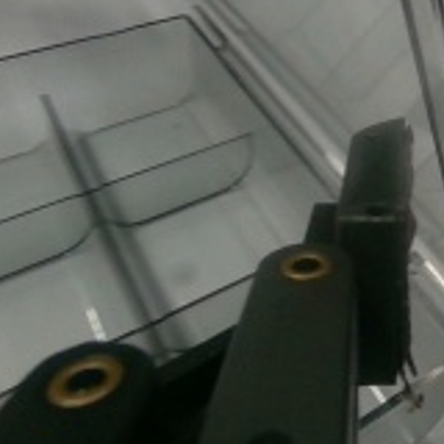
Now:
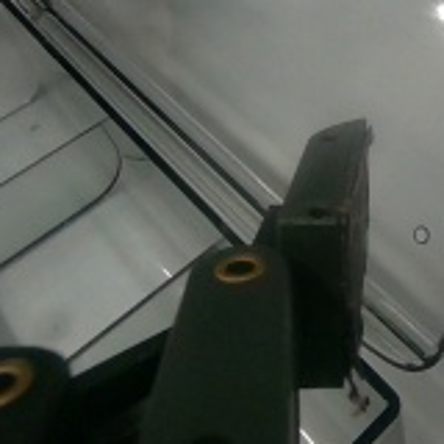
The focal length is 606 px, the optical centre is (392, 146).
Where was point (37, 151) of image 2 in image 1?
[178, 144]
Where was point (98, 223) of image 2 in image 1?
[223, 208]
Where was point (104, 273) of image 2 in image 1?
[224, 245]
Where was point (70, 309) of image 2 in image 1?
[197, 264]
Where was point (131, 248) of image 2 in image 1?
[247, 232]
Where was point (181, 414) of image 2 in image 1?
on the gripper
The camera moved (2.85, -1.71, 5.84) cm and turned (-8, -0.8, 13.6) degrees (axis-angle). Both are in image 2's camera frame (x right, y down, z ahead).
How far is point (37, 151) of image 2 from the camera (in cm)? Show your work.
In image 1: (178, 144)
Lens distortion: small
With the camera's turn undone = (178, 144) rotated by (8, 0.8, -13.6) degrees = (182, 109)
Parallax in x = 182 - 37 = 145 px
Pixels from centre = 182 - 392 = -210 px
Depth = (focal length * move right - pixels from centre * move ahead) / parallax = (606 * 2.85 - (-210) * 5.84) / 145 = (1727.1 - (-1226.4)) / 145 = 2953.5 / 145 = 20.4 cm
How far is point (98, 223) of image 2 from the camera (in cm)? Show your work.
In image 1: (223, 208)
Lens distortion: small
With the camera's turn undone = (223, 208) rotated by (8, 0.8, -13.6) degrees = (243, 160)
Parallax in x = 243 - 98 = 145 px
Pixels from centre = 243 - 392 = -149 px
Depth = (focal length * move right - pixels from centre * move ahead) / parallax = (606 * 2.85 - (-149) * 5.84) / 145 = (1727.1 - (-870.16)) / 145 = 2597.26 / 145 = 17.9 cm
